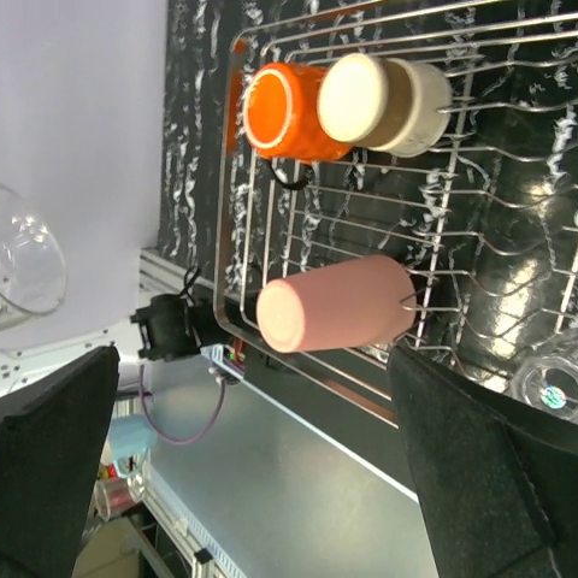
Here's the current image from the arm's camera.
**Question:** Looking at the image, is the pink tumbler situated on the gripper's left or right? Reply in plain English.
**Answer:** Relative to the end effector, the pink tumbler falls on the right.

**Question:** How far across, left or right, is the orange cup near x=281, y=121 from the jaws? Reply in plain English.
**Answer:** The lateral move that lines the hand up with the orange cup near x=281, y=121 is 2.4 cm to the right.

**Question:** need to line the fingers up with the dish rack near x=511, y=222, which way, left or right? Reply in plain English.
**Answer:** To center on the dish rack, the arm must translate right.

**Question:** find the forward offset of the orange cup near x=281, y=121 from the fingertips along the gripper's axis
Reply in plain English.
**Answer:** Along the gripper's pointing direction, the orange cup near x=281, y=121 lies ahead of the fingertips by 31.1 cm.

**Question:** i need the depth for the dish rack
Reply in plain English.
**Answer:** Relative to the camera, the dish rack sits at a depth of 38.7 cm.

